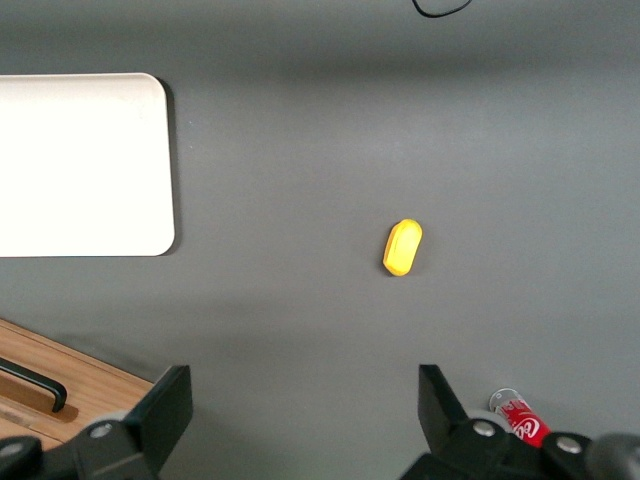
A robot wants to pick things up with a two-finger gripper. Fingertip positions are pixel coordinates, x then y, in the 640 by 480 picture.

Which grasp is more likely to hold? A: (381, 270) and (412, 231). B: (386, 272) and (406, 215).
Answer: B

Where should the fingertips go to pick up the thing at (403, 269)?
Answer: [[372, 245], [426, 242]]

